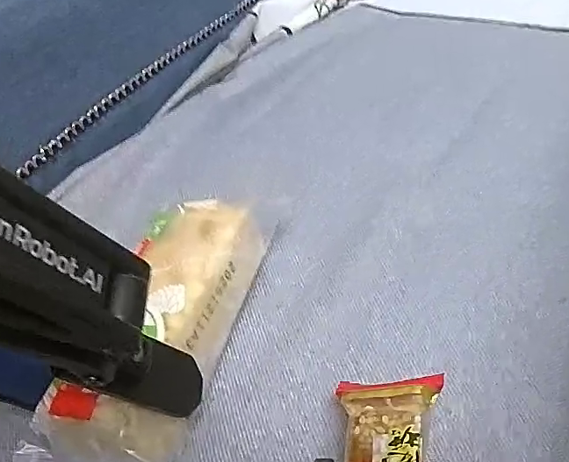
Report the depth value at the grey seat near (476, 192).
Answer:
About 11.1 in from the camera.
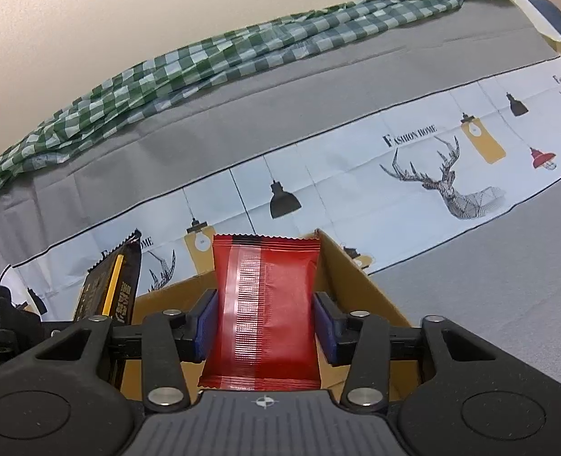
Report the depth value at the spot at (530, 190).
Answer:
About 20.0 in from the camera.
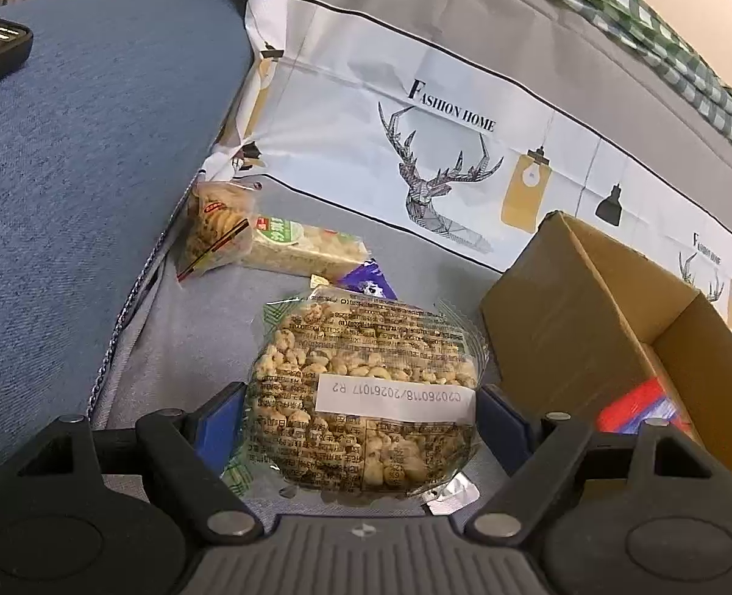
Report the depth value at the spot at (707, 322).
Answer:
About 17.4 in from the camera.
